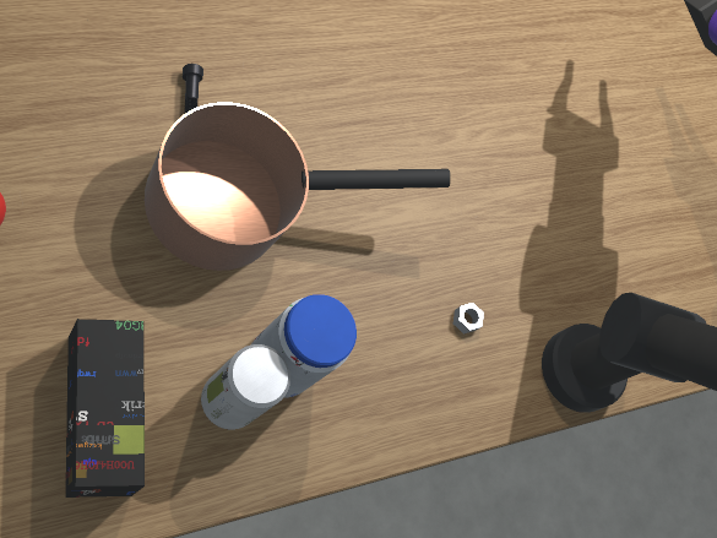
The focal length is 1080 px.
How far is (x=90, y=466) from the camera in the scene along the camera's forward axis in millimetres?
1050

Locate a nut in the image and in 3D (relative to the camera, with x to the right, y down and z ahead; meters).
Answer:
(474, 315), at (0.144, 0.058, 1.339)

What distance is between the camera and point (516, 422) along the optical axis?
4.338 ft

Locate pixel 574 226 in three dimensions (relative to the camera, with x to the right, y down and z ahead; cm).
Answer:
(28.8, -5.7, 145.1)

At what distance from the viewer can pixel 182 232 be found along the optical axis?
1170 mm

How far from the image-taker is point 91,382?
1076 mm

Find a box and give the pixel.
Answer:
[106,408]

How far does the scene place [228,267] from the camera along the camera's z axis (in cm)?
123.9

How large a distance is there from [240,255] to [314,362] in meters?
0.174

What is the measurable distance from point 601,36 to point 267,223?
2.035 feet

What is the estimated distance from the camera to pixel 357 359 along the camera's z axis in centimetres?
127.2

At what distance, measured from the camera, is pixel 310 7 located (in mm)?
1409

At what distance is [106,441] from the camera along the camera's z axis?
1.063 m

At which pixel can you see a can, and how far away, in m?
[245, 386], 1.082 m

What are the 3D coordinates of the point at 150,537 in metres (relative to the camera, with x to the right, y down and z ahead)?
(-0.216, 0.278, 1.121)

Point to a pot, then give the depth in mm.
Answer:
(243, 185), 1286 mm
